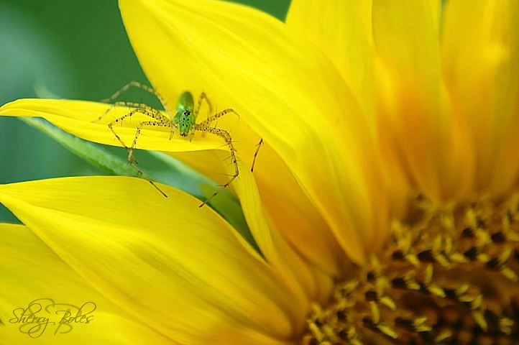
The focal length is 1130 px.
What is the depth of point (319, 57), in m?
0.239
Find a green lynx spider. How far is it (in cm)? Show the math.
Pixel: (172, 124)
Edges: (103, 100), (234, 149)
Size in pixels = √((234 - 103)² + (149 - 100)²) = 140 px
Actual size ≈ 3.0 cm
Distance from the camera = focal length × actual size / size in pixels = 1130 × 3.0 / 140 = 24.2 cm
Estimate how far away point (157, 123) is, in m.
0.246
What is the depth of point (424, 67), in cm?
23.9
